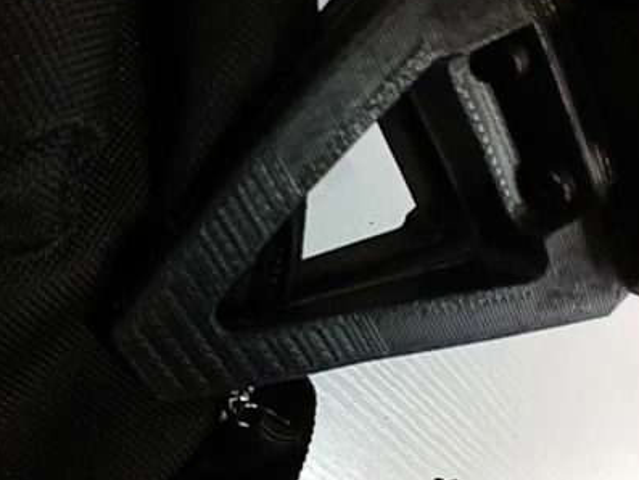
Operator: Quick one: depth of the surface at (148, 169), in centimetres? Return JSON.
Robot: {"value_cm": 7.7}
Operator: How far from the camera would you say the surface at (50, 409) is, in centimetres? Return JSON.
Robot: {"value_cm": 7.1}
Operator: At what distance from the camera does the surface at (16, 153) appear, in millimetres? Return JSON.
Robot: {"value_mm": 59}
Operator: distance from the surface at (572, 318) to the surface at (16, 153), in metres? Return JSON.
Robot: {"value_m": 0.085}
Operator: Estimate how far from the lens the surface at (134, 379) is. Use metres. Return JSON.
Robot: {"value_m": 0.078}
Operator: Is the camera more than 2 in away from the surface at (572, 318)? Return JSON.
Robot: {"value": true}
